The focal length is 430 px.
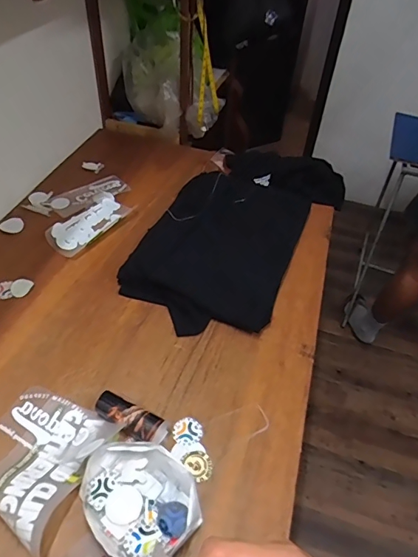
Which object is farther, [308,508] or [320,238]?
[308,508]

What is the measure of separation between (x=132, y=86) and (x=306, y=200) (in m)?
0.752

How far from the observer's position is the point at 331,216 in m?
1.320

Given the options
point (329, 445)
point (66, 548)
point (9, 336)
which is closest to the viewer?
point (66, 548)

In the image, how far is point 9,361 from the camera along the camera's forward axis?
0.896m

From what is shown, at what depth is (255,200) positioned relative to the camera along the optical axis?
4.392 ft

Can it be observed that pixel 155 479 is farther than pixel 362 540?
No

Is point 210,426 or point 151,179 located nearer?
point 210,426

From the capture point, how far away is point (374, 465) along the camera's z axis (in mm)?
1610

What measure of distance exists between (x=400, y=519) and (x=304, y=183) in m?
1.192

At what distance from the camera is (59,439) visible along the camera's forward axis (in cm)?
79.1

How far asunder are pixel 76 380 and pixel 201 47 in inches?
43.41

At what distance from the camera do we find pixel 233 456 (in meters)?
0.788

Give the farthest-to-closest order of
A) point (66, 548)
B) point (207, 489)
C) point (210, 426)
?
point (210, 426) → point (207, 489) → point (66, 548)

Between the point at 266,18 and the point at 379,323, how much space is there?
1424mm

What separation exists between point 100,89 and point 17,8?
0.440 meters

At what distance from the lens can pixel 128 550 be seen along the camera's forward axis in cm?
65.5

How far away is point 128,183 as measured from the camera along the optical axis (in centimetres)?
143.6

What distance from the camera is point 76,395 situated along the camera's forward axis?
0.848m

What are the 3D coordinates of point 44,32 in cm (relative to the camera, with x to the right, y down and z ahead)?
(-47.1, -70.5, 123.6)

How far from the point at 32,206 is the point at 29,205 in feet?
0.035

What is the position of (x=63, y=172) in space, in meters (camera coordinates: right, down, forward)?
(-0.478, -0.349, 1.418)

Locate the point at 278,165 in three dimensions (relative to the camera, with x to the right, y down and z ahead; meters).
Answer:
(0.229, -0.372, 1.413)
